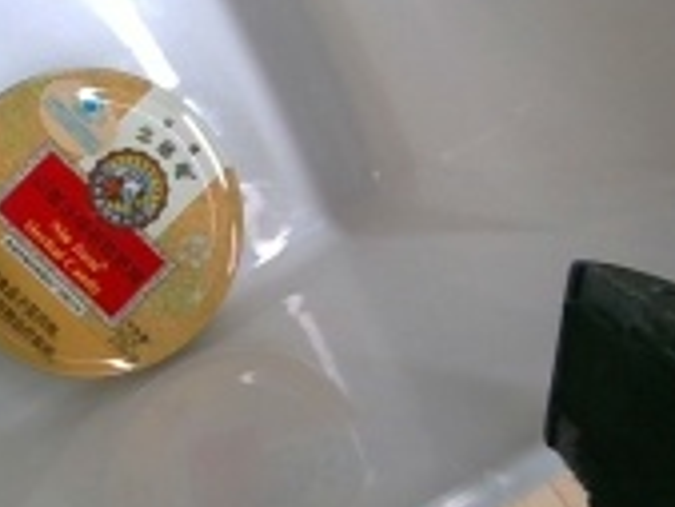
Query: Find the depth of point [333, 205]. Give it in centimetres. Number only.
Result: 23
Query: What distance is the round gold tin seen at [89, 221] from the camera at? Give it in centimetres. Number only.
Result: 19
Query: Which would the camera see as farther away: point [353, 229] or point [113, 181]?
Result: point [353, 229]
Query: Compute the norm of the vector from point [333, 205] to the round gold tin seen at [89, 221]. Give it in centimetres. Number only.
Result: 7
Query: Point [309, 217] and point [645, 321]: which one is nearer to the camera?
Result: point [645, 321]
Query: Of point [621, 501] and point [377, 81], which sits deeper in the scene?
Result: point [377, 81]
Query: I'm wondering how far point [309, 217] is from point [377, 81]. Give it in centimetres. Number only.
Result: 4
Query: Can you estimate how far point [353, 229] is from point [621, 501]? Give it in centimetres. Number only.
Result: 14
